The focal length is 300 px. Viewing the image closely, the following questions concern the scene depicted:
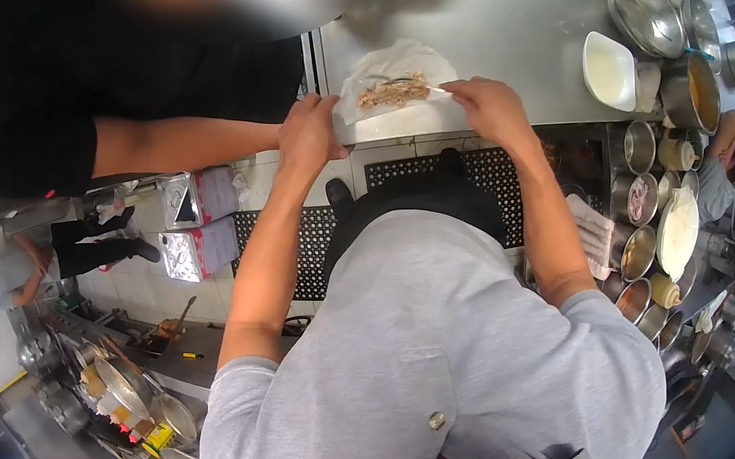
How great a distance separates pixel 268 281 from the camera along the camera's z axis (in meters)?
0.36

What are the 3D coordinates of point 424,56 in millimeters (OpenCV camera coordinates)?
(103, -301, 450)

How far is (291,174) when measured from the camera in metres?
0.37

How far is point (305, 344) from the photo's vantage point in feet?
0.83

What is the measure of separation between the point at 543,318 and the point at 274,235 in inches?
12.48

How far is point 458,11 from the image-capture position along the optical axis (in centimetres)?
41.8

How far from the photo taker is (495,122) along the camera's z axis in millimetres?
327

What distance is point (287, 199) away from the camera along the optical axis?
37.4 centimetres

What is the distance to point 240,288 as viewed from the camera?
356 millimetres

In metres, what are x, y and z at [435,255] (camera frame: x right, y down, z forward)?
(0.078, 0.031, 0.334)

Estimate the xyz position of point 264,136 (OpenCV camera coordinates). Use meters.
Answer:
(-0.180, -0.160, 0.479)

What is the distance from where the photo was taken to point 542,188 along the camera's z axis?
12.99 inches

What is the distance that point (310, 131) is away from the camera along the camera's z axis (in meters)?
0.36

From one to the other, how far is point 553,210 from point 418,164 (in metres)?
1.01

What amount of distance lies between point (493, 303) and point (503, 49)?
0.45 metres
